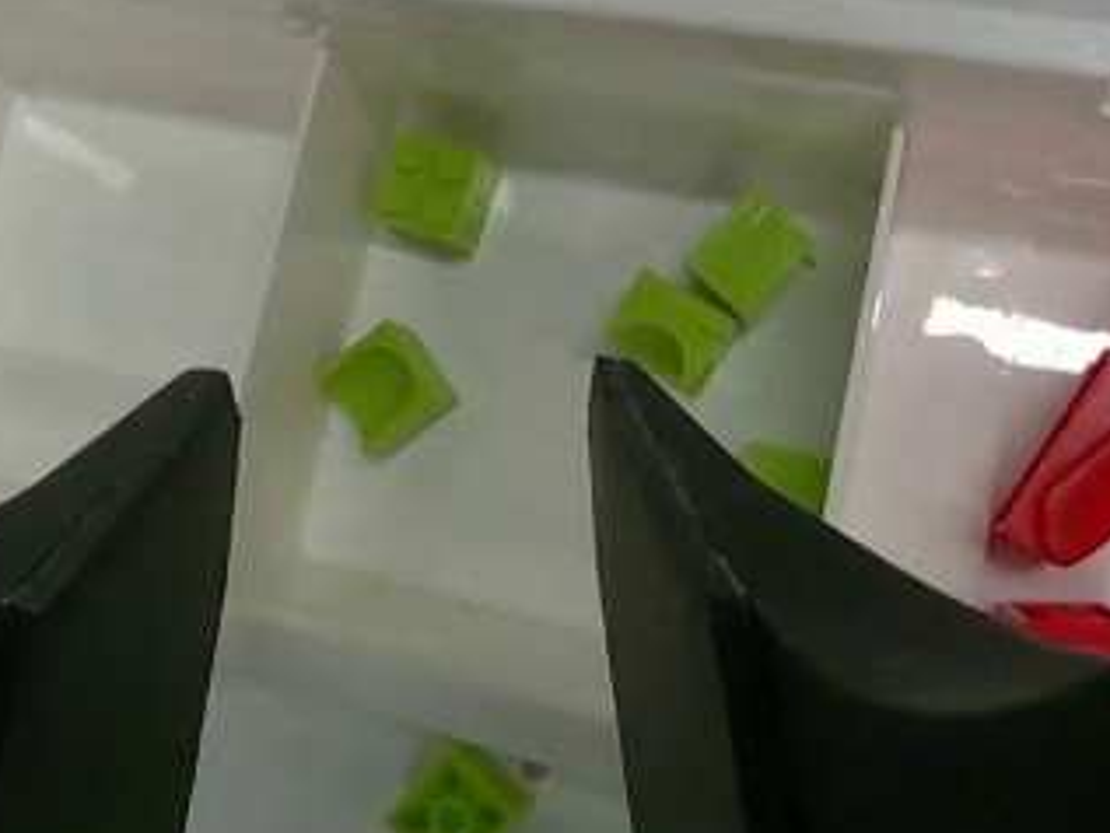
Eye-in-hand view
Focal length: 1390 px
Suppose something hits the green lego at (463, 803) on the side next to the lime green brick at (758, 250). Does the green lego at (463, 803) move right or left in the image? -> left
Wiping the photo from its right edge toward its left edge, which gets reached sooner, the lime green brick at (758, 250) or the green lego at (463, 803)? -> the lime green brick
